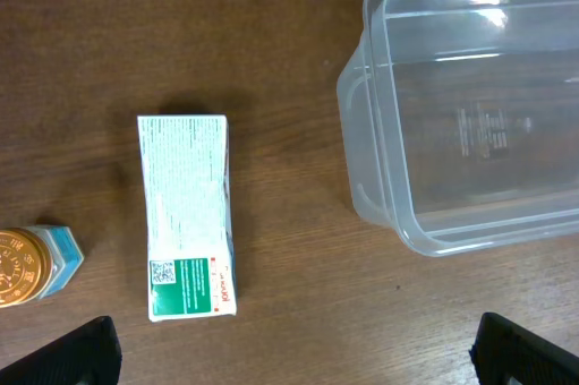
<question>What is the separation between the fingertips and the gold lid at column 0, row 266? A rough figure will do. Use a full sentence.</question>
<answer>The gold lid at column 0, row 266 is located 7in from the end effector's fingertips.</answer>
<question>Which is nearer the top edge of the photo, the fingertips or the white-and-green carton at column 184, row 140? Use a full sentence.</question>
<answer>The white-and-green carton at column 184, row 140 is nearer the top of the photo than the fingertips.</answer>
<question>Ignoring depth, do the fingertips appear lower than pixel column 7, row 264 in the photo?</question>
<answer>Yes.</answer>
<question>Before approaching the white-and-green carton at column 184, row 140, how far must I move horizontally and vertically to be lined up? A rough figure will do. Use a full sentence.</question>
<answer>To aim the arm at the white-and-green carton at column 184, row 140, jog it 3in to the left and 0in up.</answer>
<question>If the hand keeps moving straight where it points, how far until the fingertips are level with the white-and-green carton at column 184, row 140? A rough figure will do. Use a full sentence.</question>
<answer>The gripper's remaining advance to be level with the white-and-green carton at column 184, row 140 is 5in.</answer>
